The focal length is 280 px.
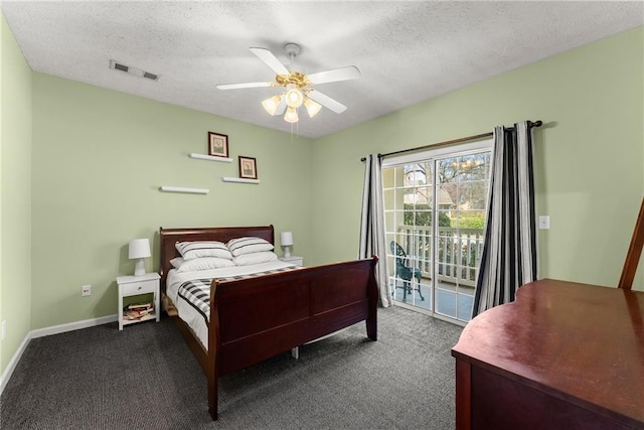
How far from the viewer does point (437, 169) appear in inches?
135

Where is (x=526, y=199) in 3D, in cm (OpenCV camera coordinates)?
(187, -14, 256)

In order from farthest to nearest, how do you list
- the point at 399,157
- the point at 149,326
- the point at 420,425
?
the point at 399,157
the point at 149,326
the point at 420,425

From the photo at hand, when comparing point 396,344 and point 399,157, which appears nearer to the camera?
point 396,344

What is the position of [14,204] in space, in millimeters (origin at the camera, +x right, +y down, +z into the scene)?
(-2582, -85, 2350)

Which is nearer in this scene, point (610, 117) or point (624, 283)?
point (624, 283)

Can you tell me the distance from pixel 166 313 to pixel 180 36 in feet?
9.94

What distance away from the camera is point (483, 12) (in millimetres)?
2002

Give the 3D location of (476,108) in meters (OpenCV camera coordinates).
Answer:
(1.67, -1.16, 3.03)

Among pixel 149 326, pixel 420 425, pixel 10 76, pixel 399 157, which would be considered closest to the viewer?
pixel 420 425

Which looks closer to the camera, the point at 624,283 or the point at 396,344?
the point at 624,283

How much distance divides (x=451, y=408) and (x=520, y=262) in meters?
1.50

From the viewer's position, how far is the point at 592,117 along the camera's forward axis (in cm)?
232

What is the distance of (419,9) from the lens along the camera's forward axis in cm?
198

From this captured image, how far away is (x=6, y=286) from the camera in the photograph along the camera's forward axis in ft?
7.11

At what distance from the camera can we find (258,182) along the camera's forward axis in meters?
4.52

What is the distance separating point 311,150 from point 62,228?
12.1 ft

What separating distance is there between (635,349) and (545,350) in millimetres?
300

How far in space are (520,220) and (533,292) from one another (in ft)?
4.18

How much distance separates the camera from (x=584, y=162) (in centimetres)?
235

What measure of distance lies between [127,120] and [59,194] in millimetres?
1105

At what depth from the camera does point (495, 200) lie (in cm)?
276

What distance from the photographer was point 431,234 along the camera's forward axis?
11.5ft
